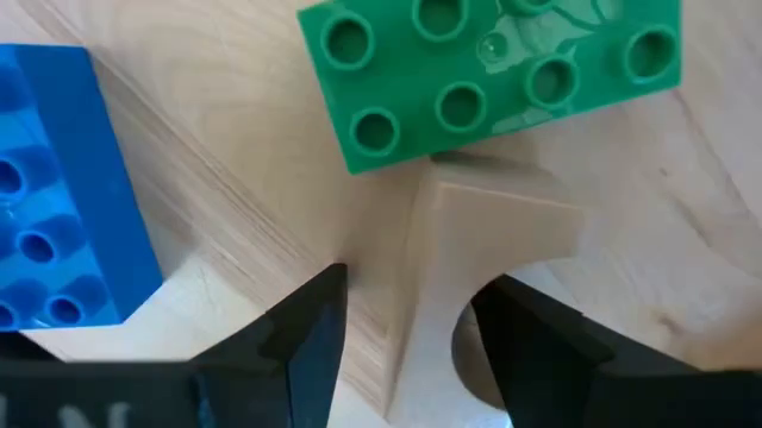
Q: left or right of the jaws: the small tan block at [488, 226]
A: Right.
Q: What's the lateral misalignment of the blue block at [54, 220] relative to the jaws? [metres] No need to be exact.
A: 0.08 metres left.
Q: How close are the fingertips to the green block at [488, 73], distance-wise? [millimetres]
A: 60 millimetres.
